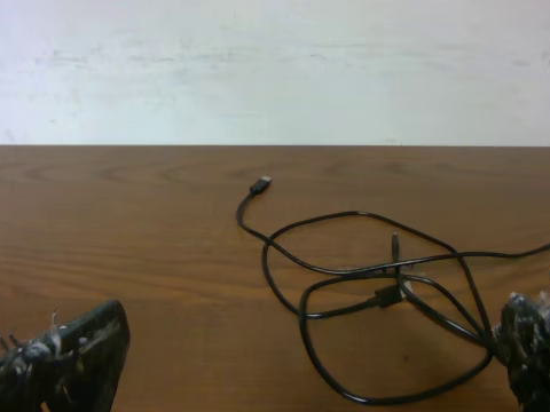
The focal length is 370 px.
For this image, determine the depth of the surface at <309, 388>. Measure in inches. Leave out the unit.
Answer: 10.0
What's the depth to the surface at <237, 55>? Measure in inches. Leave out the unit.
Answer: 21.5
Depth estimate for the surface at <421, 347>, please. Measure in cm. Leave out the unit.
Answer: 27.2
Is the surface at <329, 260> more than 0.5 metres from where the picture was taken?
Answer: no
